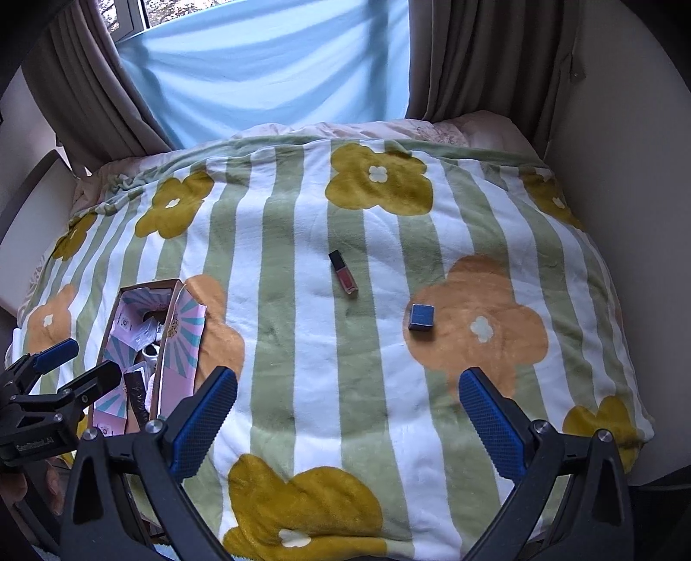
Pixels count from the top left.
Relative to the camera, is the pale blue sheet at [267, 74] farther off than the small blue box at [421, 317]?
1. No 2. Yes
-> 2.
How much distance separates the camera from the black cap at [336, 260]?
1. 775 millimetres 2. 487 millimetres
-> 2.
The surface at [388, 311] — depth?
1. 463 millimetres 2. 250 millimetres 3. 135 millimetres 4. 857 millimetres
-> 1.
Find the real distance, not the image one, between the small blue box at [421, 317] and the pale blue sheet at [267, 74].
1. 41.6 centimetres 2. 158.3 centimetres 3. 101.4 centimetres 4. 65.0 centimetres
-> 3.
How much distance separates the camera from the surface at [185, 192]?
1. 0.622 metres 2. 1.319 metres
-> 1.
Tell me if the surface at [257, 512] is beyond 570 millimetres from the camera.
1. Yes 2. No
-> 2.
